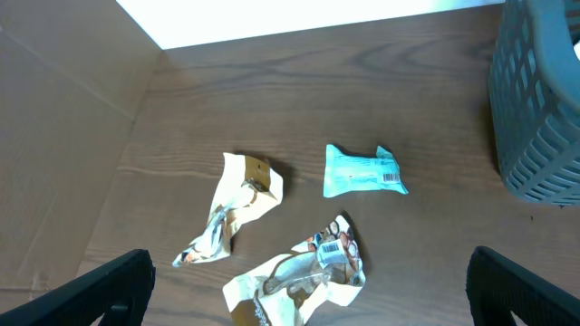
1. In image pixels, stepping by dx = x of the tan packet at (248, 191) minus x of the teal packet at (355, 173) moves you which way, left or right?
Left.
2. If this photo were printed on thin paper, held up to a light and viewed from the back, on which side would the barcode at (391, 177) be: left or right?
Left.
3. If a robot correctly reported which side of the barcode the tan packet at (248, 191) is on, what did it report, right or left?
Left.
